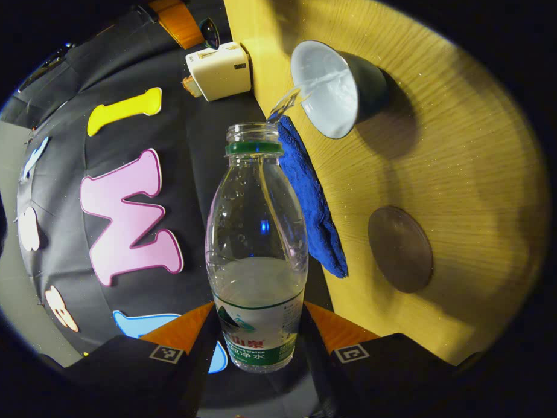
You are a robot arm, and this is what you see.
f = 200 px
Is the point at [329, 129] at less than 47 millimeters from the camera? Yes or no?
No

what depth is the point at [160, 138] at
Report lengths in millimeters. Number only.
428

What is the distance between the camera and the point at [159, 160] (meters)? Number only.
0.416

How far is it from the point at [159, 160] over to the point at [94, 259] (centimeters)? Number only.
36.1

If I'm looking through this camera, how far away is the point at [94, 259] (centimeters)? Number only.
32.8

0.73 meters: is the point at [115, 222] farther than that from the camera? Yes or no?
No

